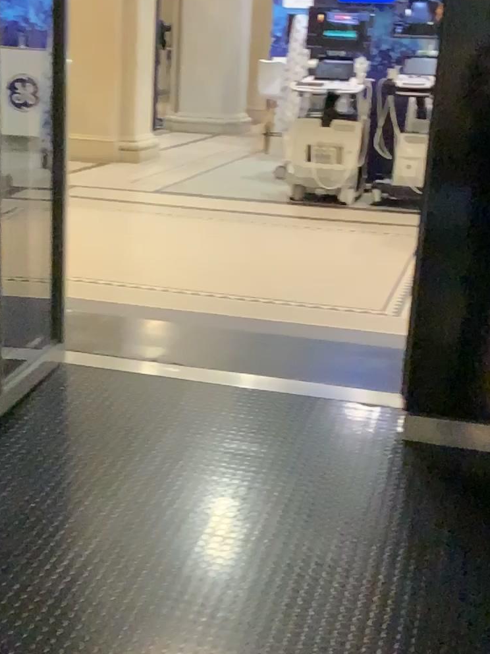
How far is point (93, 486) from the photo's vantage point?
10.2ft

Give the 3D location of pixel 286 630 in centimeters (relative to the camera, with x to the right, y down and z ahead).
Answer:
(10, 71, 248)

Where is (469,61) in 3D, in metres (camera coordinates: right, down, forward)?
(0.68, -0.81, 3.22)

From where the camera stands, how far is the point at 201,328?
15.3ft

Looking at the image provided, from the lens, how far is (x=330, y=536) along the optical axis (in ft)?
9.56

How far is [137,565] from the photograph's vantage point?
2.72 m

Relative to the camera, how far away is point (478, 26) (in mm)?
3199

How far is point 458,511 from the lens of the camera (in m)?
3.08

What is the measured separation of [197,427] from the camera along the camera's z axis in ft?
11.8

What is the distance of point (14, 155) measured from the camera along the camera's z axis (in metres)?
3.70

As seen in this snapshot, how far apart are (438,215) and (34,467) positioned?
1516 millimetres

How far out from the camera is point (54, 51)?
3.80 m

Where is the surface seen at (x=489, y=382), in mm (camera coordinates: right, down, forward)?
(789, 181, 3457)

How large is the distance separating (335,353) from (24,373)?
1346 millimetres
